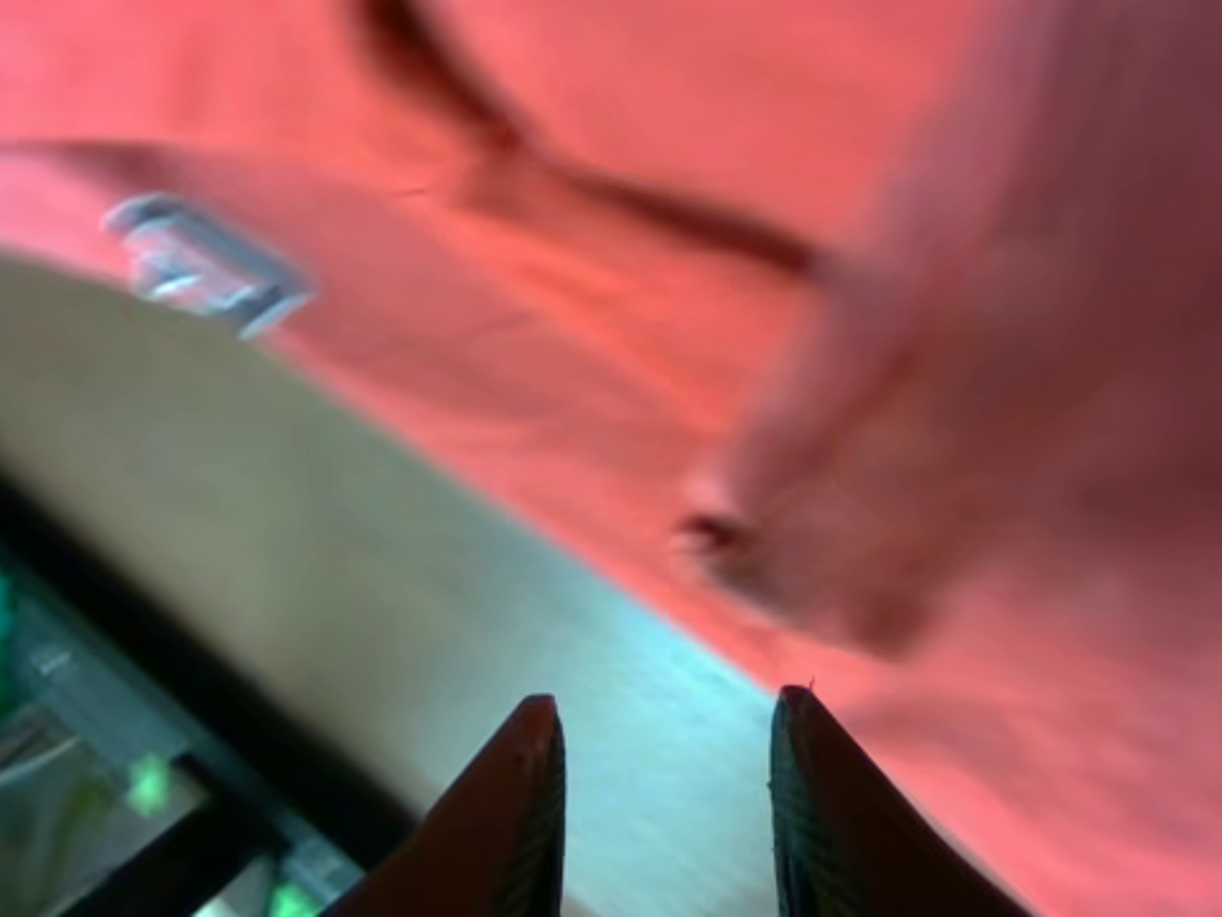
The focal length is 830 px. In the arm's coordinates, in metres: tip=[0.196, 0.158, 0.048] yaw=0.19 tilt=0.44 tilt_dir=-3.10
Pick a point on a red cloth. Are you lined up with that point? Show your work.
Red cloth: at (1141, 390)
Spot straight below the gripper: (794, 560)
Gap right in the picture ~ 0.046 m
Gap up in the picture ~ 0.036 m
Picture right, in the arm's axes = (cos(yaw), sin(yaw)) = (cos(0.19), sin(0.19)) = (0.982, 0.189)
Picture up, in the arm's axes = (-sin(yaw), cos(yaw)) = (-0.189, 0.982)
Move = gap right * picture right + gap up * picture up = 0.046 * (0.982, 0.189) + 0.036 * (-0.189, 0.982) = (0.038, 0.044) m
New position = tip + move = (0.196, 0.158) + (0.038, 0.044) = (0.234, 0.202) m
Length of the move = sqrt(0.038**2 + 0.044**2) = 0.058 m
Lined up (within 0.02 m)? 0.058 >= 0.02, so no
